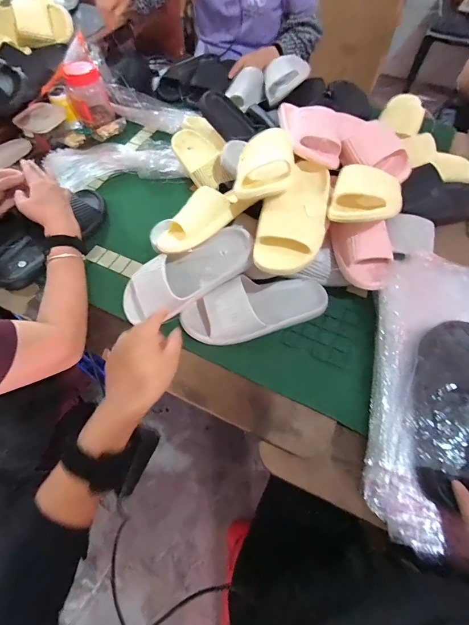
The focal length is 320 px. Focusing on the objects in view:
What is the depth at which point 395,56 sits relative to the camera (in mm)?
1875

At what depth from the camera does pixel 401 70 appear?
1.883 meters

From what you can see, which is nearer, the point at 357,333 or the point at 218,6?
the point at 357,333

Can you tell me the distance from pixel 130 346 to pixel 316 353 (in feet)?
1.047

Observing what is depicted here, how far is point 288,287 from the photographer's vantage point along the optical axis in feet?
1.910

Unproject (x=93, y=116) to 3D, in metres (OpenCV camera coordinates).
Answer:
(-0.366, -0.510, 0.825)

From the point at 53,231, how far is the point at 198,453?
769 mm

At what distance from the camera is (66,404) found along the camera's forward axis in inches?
25.00

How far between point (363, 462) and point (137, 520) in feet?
2.303

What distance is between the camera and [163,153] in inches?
29.76

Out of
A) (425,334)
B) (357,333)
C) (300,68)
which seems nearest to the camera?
(425,334)

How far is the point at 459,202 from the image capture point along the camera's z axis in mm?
646

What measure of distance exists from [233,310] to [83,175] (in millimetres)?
484

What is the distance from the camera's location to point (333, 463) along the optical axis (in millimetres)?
475

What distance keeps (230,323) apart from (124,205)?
42.3 centimetres

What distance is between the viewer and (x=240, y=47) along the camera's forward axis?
99.6cm

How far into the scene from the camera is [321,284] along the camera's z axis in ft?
1.911

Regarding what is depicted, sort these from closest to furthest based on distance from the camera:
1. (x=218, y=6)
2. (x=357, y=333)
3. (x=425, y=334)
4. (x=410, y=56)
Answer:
(x=425, y=334) < (x=357, y=333) < (x=218, y=6) < (x=410, y=56)

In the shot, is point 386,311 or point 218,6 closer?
point 386,311

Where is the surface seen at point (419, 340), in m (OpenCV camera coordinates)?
(0.286, 0.043, 0.491)

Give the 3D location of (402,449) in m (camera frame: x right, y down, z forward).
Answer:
(0.233, 0.191, 0.440)

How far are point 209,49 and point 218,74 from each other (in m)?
0.260
